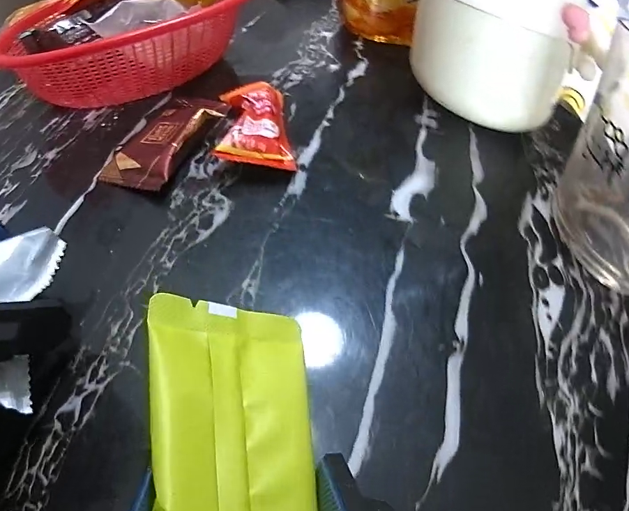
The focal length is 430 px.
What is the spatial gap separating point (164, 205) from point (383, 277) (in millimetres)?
100

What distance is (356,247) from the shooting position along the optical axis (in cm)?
17.5

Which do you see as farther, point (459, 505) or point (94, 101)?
point (94, 101)

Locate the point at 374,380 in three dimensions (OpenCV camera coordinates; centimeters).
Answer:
(2.1, 4.1, 13.9)

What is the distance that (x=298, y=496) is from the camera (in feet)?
0.334

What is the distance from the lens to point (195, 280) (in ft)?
0.522

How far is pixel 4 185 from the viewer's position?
0.196 meters

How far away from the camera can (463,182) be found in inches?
8.21

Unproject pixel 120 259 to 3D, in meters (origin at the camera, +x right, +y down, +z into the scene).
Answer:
(-0.078, 0.000, 0.164)

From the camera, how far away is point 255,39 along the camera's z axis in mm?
305

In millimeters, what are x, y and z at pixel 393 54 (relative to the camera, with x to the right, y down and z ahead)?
(65, -156, 301)

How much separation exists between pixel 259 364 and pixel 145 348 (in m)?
0.047

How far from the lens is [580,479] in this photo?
0.120m

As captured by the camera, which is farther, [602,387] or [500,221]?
[500,221]

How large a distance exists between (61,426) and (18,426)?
0.061 ft

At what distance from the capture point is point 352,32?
321mm

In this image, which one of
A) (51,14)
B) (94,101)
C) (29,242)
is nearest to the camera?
(29,242)

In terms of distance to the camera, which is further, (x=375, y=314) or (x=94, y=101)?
(x=94, y=101)

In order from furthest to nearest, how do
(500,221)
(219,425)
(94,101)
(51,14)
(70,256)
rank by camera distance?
(51,14), (94,101), (500,221), (70,256), (219,425)

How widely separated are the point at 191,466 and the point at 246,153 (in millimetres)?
141

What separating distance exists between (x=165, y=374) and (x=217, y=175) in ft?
0.372

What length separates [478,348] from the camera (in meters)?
0.150

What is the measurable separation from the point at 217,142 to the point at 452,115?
0.143m
